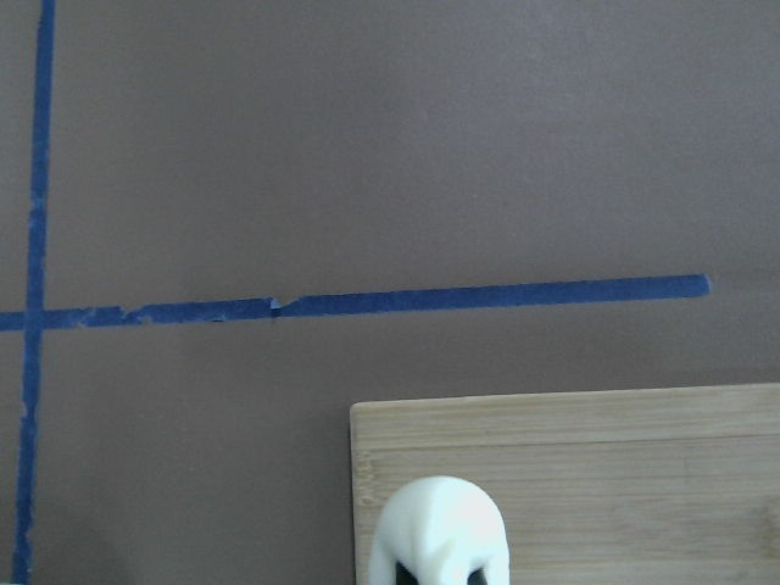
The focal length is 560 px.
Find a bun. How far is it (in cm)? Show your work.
Location: (439, 523)
Edges: (374, 530), (505, 530)
Apparent span = 505 - 374 = 131 px
True span ≈ 3.4 cm
Depth = focal length · true span / apparent span = 560 · 3.4 / 131 = 14.5 cm
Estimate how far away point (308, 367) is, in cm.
26.8
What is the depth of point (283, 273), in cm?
27.6
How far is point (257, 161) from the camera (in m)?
0.286
